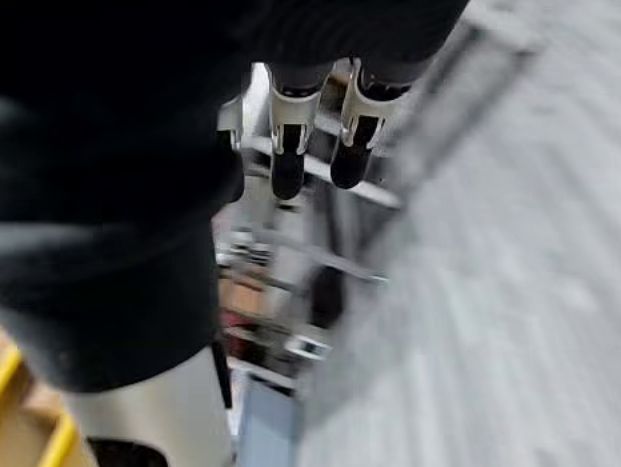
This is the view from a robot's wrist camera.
- Work out whether the spot at column 87, row 332 or the spot at column 451, row 460 is the more distant one.
= spot at column 451, row 460
- What's the distance between the spot at column 120, row 415 and the spot at column 87, row 332? [cm] Leave out the unit.
= 1.9
- Measure how far the spot at column 451, row 460 and the spot at column 344, row 44 are from each other. [cm] Leave out the unit.
= 100.2
- is the spot at column 537, row 206 behind the spot at column 120, row 415 depth-wise
= yes
- depth of the spot at column 551, row 142 relative to the spot at column 295, row 163, how much more
[cm] Leave out the unit.
= 79.9
